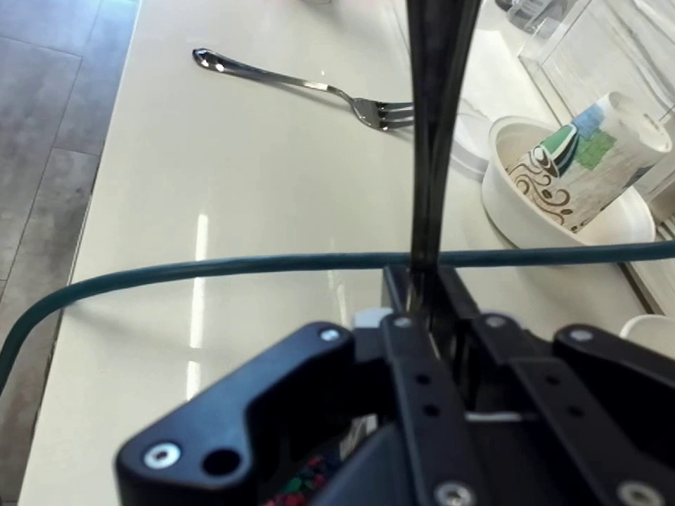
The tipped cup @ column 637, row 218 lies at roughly 43 centimeters from the camera.
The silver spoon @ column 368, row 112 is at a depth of 47 centimeters.
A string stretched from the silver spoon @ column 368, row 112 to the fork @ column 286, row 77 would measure 8 centimeters.
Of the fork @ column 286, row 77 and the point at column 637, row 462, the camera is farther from the fork @ column 286, row 77.
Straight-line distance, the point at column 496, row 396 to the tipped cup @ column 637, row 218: 39 centimeters.
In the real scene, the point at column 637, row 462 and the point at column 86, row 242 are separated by 28 centimeters, point to point.
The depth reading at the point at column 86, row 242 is 28 centimeters.
